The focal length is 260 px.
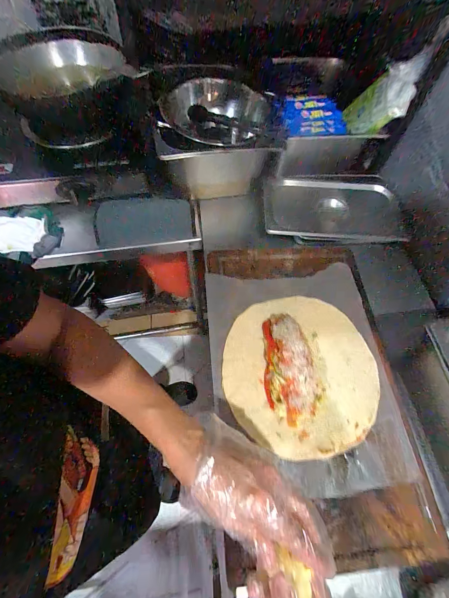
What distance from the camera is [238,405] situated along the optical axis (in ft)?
1.35

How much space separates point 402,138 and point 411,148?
0.03 meters

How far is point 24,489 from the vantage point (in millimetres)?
244

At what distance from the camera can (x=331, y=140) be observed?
580 mm

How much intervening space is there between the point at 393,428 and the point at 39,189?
0.84 m

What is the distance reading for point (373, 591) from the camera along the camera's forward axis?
0.36m

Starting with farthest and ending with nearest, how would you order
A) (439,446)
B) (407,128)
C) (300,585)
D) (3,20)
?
1. (3,20)
2. (407,128)
3. (439,446)
4. (300,585)

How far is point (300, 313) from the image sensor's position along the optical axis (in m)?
0.48

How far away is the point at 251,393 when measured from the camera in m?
0.42

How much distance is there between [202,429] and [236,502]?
2.67 inches

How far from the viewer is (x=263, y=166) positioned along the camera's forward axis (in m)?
0.57

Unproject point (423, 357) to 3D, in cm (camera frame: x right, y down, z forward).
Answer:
(35.7, 10.6, 46.8)

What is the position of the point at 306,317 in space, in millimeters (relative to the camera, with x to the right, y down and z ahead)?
(149, 33, 475)

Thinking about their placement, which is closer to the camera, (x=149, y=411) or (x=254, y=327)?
(x=149, y=411)

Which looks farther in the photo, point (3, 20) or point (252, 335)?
point (3, 20)

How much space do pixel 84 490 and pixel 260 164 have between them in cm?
62.2

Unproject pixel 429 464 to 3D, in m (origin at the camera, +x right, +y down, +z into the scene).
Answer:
(0.345, 0.278, 0.440)

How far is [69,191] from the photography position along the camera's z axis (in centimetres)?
59.7

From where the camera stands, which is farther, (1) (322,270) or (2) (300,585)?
(1) (322,270)

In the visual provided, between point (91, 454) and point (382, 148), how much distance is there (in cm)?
79.3

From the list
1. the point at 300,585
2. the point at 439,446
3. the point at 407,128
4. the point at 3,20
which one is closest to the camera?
the point at 300,585

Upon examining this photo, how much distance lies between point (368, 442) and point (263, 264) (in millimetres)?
344

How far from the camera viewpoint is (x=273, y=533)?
21.7 centimetres
